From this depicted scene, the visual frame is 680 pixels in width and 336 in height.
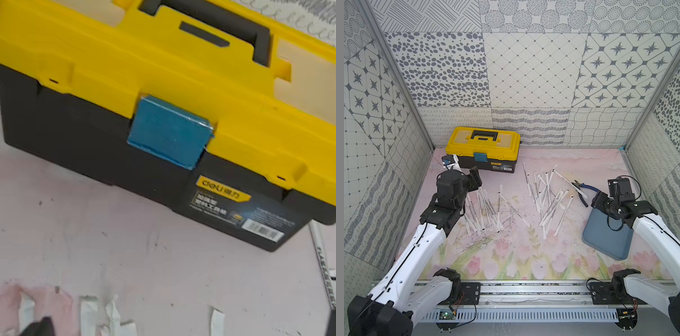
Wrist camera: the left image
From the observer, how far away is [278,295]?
411 millimetres

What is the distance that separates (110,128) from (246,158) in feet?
0.427

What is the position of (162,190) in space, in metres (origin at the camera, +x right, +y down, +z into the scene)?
(-0.004, 0.021, 0.410)

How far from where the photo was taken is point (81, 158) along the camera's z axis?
0.415m

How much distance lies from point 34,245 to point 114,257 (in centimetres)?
7.7

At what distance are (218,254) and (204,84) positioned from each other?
19.1 centimetres

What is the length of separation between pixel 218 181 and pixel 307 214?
89 mm

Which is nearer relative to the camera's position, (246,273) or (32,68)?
(32,68)

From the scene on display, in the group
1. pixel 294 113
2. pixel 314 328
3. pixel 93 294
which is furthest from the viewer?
pixel 314 328

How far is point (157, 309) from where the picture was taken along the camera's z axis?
37.5 centimetres

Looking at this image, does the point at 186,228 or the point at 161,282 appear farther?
the point at 186,228

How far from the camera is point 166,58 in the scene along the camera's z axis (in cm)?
31.0

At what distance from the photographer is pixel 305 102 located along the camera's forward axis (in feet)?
1.129

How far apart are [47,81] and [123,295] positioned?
19.9 centimetres

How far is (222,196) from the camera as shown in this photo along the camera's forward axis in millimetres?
385

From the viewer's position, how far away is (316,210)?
1.155 feet

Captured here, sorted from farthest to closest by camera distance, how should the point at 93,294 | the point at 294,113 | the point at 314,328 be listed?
1. the point at 314,328
2. the point at 93,294
3. the point at 294,113

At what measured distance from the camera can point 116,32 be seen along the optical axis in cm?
31.0

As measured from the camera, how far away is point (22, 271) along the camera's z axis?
1.211 ft

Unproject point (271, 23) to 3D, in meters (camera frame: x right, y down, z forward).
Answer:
(0.115, -0.151, 0.401)

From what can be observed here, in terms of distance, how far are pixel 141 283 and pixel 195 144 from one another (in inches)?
5.76

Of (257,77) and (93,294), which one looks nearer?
(257,77)

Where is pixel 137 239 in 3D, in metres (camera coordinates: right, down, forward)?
(-0.031, 0.069, 0.411)
